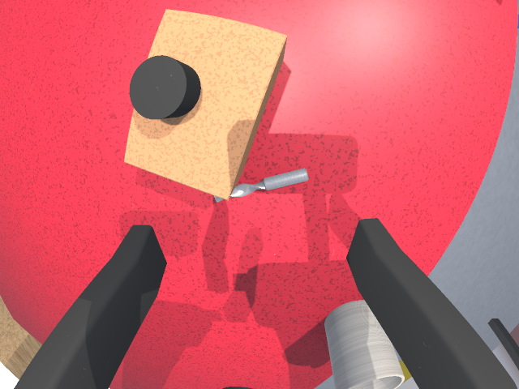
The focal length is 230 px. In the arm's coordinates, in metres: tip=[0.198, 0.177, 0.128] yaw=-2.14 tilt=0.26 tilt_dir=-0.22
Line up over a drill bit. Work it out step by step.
Drill bit: at (270, 183)
Going straight down, the gripper lands at: (266, 173)
Gap right in the image ≈ 0.004 m
Gap up in the image ≈ -0.006 m
Image right, in the arm's axes = (cos(yaw), sin(yaw)) = (cos(-2.14), sin(-2.14)) = (-0.539, -0.842)
Image up, in the arm's axes = (-sin(yaw), cos(yaw)) = (0.842, -0.539)
Move = gap right · image right + gap up · image up = 0.004 · (-0.539, -0.842) + (-0.006) · (0.842, -0.539) = (-0.007, 0.000) m
New position = tip + move = (0.198, 0.177) + (-0.007, 0.000) = (0.191, 0.177) m
Distance to move = √((-0.007)² + 0.000²) = 0.007 m
Lined up already (within 0.02 m)? 0.007 < 0.02, so yes
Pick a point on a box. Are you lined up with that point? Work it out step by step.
Box: at (220, 105)
Going straight down, the gripper lands at: (266, 173)
Gap right in the image ≈ -0.021 m
Gap up in the image ≈ 0.054 m
Image right, in the arm's axes = (cos(yaw), sin(yaw)) = (cos(-2.14), sin(-2.14)) = (-0.539, -0.842)
Image up, in the arm's axes = (-sin(yaw), cos(yaw)) = (0.842, -0.539)
Move = gap right · image right + gap up · image up = -0.021 · (-0.539, -0.842) + 0.054 · (0.842, -0.539) = (0.057, -0.011) m
New position = tip + move = (0.198, 0.177) + (0.057, -0.011) = (0.255, 0.166) m
Distance to move = √(0.057² + (-0.011)²) = 0.058 m
Lined up (within 0.02 m)? 0.058 ≥ 0.02, so no
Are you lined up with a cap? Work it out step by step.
Cap: at (164, 88)
Going straight down, the gripper lands at: (266, 173)
Gap right in the image ≈ -0.042 m
Gap up in the image ≈ 0.063 m
Image right, in the arm's axes = (cos(yaw), sin(yaw)) = (cos(-2.14), sin(-2.14)) = (-0.539, -0.842)
Image up, in the arm's axes = (-sin(yaw), cos(yaw)) = (0.842, -0.539)
Move = gap right · image right + gap up · image up = -0.042 · (-0.539, -0.842) + 0.063 · (0.842, -0.539) = (0.076, 0.001) m
New position = tip + move = (0.198, 0.177) + (0.076, 0.001) = (0.274, 0.178) m
Distance to move = √(0.076² + 0.001²) = 0.076 m
Lined up (within 0.02 m)? 0.076 ≥ 0.02, so no
